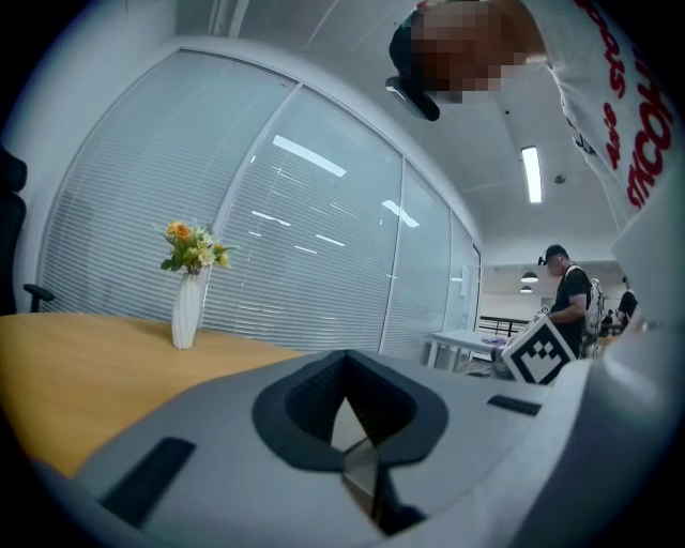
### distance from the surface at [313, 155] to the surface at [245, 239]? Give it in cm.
approx. 59.9 centimetres

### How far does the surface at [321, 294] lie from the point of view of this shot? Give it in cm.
approx. 81.9 centimetres

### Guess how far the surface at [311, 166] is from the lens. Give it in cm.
approx. 78.7 centimetres

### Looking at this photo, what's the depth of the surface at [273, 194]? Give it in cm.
approx. 68.9 centimetres

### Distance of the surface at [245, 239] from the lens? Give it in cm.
approx. 63.3 centimetres

